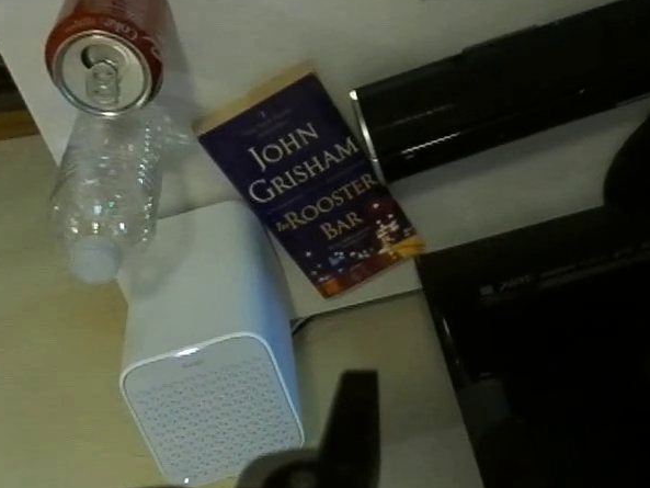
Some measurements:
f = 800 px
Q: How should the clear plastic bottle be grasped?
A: It should be grasped gently around its body, as its thin plastic may crumple under pressure.
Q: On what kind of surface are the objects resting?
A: A white and light wood-toned surface
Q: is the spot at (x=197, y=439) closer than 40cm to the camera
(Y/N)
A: N
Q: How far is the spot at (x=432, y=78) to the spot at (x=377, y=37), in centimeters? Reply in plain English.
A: 5.5cm or so.
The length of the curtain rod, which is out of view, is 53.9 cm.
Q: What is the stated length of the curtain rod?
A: The stated length of the curtain rod is 53.9 cm.
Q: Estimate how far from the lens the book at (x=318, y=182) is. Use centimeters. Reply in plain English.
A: About 67.0cm from the camera.
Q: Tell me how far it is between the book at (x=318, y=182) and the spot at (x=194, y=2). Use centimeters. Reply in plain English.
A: Somewhere around 16.2cm.
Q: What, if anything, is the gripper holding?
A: Nothing appears to be held
